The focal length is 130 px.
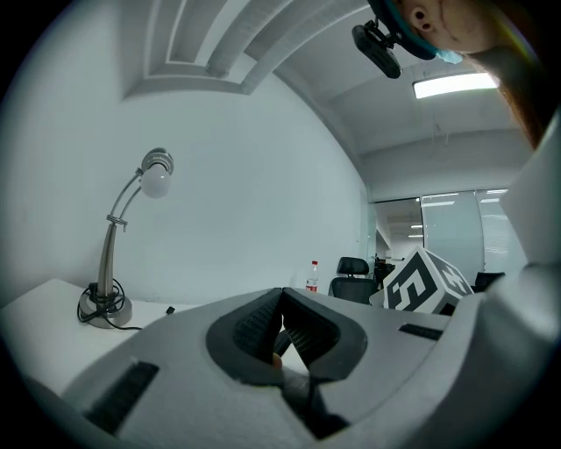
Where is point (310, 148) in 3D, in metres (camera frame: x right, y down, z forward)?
(0.230, -0.598, 0.959)

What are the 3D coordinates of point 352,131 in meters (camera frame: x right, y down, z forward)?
(1.315, -1.720, 1.987)

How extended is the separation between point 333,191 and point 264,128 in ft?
2.628

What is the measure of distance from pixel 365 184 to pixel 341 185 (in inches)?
49.50

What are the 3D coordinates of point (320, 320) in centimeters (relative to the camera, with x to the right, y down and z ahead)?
(2.1, 5.3, 6.2)

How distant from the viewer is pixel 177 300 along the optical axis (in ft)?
1.195

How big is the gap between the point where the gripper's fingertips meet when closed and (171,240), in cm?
47.2

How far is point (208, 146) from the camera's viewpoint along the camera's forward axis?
0.465 metres

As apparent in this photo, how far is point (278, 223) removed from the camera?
699mm

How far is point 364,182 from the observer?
80.53 inches

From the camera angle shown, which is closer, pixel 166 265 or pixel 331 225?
pixel 166 265

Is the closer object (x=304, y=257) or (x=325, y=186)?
(x=304, y=257)

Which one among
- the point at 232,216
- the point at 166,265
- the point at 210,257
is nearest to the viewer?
the point at 166,265

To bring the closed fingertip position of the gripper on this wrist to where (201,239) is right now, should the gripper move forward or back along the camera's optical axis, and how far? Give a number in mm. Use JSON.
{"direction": "forward", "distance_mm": 337}

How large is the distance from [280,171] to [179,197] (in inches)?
20.93

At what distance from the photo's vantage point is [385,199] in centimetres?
211.7

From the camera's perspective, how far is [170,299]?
0.348 meters

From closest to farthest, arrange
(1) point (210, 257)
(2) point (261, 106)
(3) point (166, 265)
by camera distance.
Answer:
(3) point (166, 265) → (1) point (210, 257) → (2) point (261, 106)

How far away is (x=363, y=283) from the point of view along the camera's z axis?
1.157m

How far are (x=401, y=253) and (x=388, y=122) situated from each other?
19.725 feet

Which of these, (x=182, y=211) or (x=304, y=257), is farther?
(x=304, y=257)

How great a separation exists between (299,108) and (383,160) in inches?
92.05

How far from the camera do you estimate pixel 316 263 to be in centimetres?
72.5

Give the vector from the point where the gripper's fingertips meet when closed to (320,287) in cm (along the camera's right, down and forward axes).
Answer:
(29.3, 44.2, 84.4)

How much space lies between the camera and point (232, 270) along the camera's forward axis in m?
0.521

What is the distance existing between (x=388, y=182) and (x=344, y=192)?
1664mm

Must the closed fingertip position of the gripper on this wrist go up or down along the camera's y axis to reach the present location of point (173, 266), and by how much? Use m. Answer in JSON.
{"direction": "down", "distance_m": 0.095}
